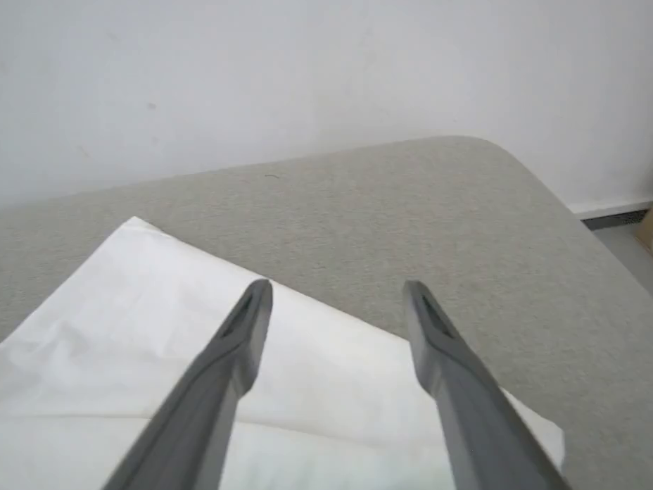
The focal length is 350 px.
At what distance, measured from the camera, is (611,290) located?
0.855 feet

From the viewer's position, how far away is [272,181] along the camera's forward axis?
399 mm

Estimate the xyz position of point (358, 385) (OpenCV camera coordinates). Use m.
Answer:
(0.020, 0.087, 0.213)

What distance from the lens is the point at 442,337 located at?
0.084 m

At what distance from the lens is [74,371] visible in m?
0.235

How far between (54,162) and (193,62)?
10.80 inches

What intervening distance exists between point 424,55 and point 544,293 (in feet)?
1.193

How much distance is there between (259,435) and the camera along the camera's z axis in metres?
0.199

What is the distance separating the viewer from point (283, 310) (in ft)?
0.838

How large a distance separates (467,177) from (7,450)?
43.8 centimetres

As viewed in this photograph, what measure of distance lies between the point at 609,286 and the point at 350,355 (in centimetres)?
21.7

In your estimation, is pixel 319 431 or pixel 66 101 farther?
pixel 66 101

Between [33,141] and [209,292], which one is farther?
[33,141]

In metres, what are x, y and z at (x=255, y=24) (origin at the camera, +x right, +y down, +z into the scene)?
(-0.086, -0.268, 0.420)

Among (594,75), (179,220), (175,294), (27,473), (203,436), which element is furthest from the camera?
(594,75)

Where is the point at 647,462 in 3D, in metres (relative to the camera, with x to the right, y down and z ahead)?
(0.177, 0.120, 0.175)

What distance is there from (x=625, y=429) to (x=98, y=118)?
637 mm

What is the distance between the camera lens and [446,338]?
0.084m

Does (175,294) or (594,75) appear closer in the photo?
(175,294)

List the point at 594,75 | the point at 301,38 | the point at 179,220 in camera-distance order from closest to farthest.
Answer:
1. the point at 179,220
2. the point at 301,38
3. the point at 594,75

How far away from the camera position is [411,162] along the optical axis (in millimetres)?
409

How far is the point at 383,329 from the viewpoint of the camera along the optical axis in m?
0.234

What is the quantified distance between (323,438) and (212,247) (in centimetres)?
19.0
